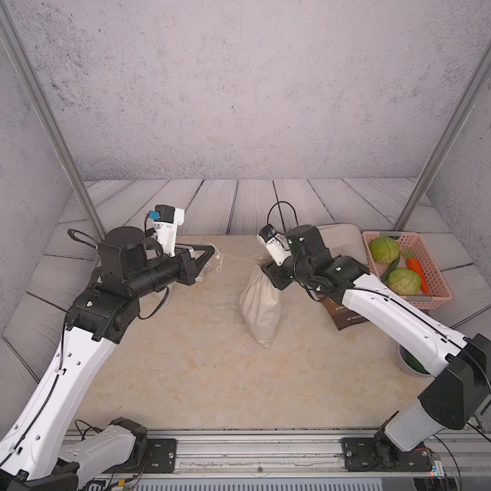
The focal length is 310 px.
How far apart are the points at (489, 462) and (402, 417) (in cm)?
36.9
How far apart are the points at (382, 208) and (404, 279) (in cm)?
31.8
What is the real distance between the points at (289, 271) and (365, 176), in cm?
61.0
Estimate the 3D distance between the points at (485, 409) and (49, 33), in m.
1.487
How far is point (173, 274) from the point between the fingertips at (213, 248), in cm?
11.6
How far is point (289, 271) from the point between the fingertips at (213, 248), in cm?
17.7
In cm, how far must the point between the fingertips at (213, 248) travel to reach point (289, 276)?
18.3
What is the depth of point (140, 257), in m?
0.484
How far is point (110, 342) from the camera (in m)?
0.449
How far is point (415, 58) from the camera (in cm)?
80.9
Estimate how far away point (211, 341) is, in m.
0.952
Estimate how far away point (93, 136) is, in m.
0.962
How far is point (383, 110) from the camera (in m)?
0.906
